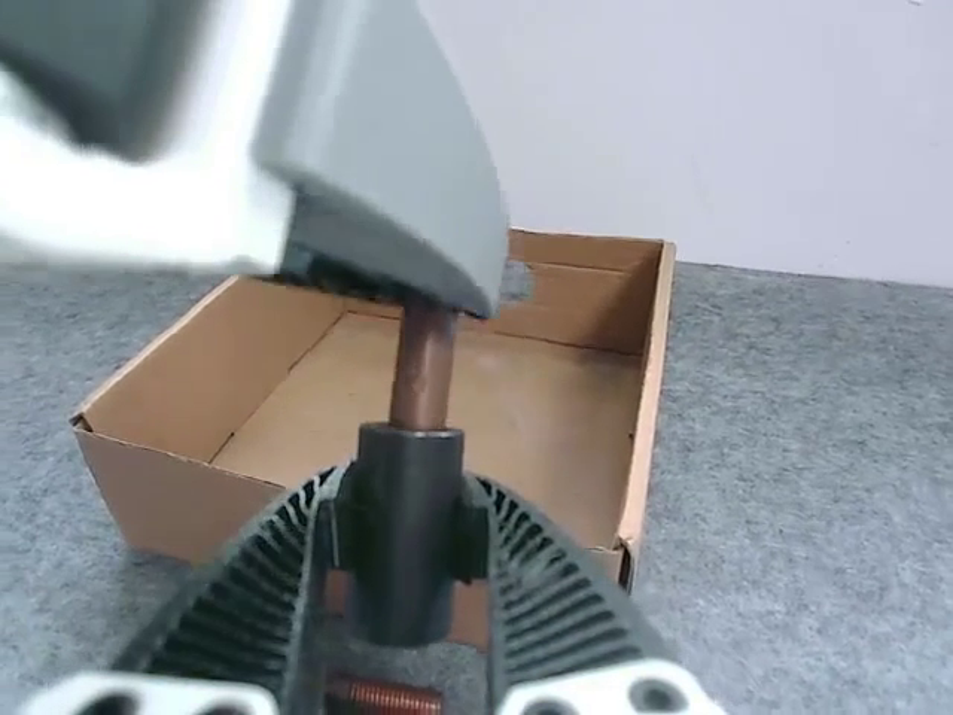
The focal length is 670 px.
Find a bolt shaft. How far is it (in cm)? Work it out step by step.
Position in the image: (425, 365)
Endpoints: (416, 429), (431, 304)
Apparent size = √((431 − 416)² + (429 − 304)²) = 126 px
Actual size ≈ 2.2 cm
Distance = focal length × actual size / apparent size = 670 × 2.2 / 126 = 11.7 cm
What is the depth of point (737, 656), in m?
0.218
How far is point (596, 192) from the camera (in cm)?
43.7
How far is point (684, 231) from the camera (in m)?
0.438
